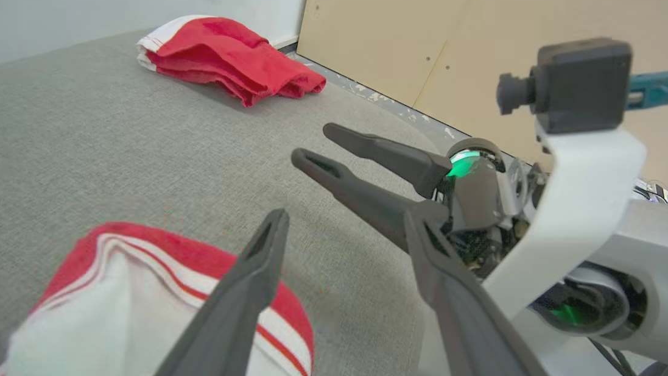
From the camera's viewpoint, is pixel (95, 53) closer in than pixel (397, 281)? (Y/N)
N.
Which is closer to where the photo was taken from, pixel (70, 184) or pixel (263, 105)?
Pixel (70, 184).
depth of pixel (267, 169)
275 millimeters.
